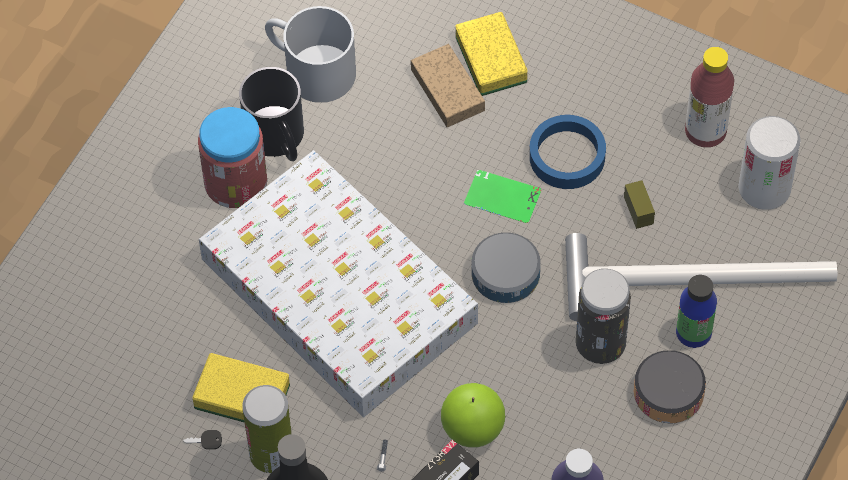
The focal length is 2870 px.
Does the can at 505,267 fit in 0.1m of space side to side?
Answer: Yes
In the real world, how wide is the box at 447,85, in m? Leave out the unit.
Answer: 0.06
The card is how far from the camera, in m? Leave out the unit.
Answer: 3.61
